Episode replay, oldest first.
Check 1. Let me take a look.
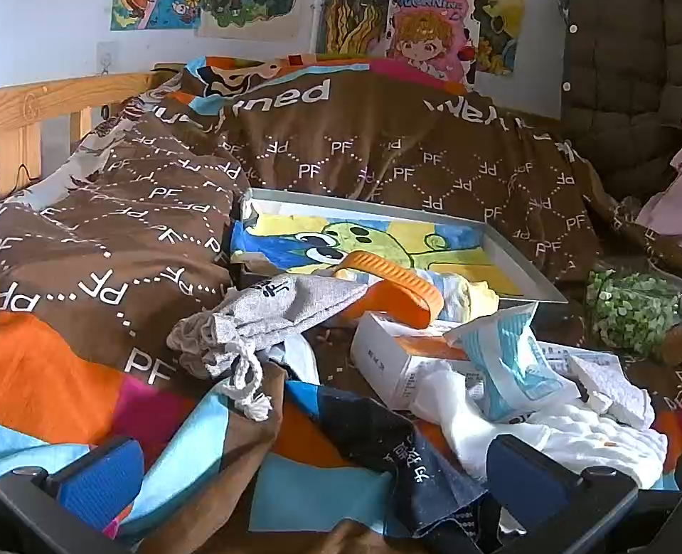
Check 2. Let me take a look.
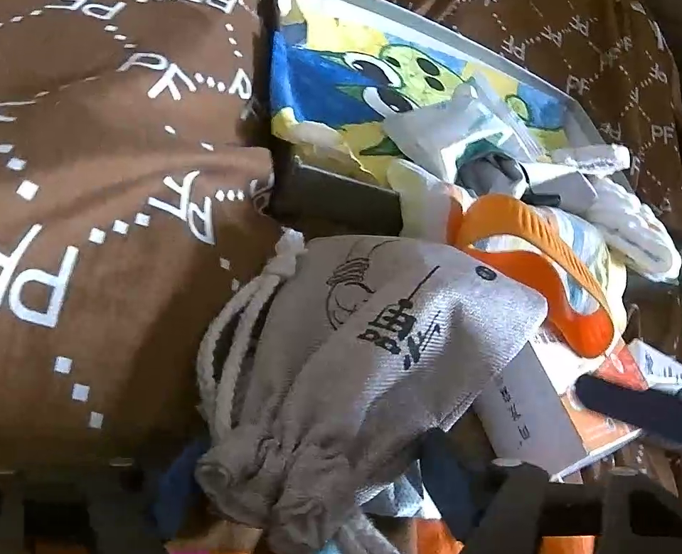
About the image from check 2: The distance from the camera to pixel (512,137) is thirty-three centimetres.
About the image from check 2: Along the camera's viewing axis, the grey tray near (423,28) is forty-five centimetres out.
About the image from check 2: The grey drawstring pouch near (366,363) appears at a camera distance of fifteen centimetres.
